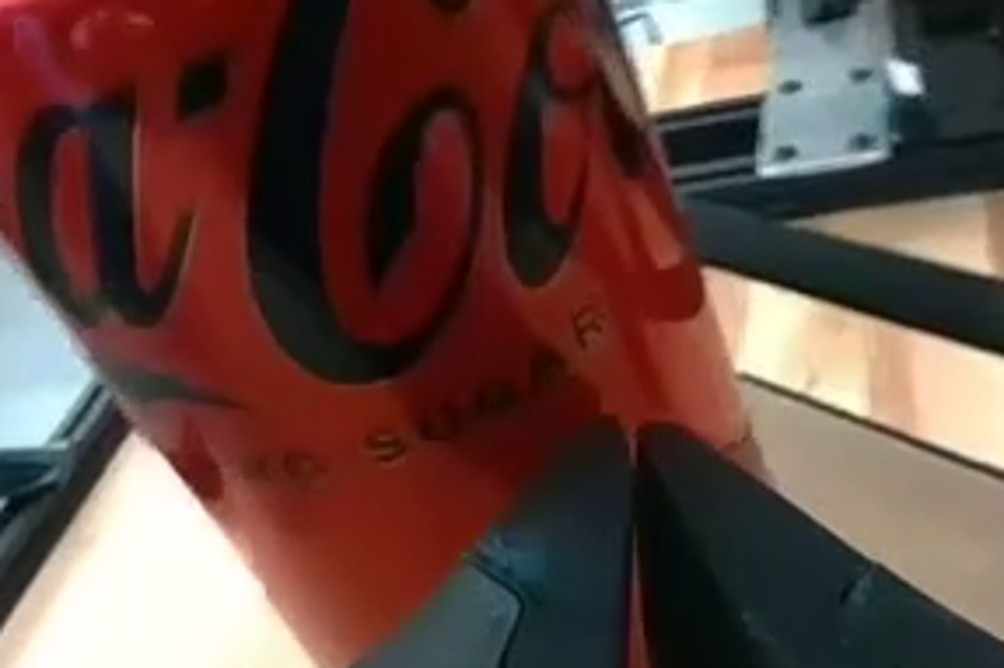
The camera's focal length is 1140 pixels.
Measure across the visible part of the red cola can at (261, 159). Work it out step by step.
Physical size ≈ 6.1 cm
Edges: (24, 268), (603, 3)
Size in the image = √((603 − 24)² + (268 − 3)²) = 637 px
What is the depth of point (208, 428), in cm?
11.4
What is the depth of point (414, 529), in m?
0.12
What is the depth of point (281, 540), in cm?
12.1
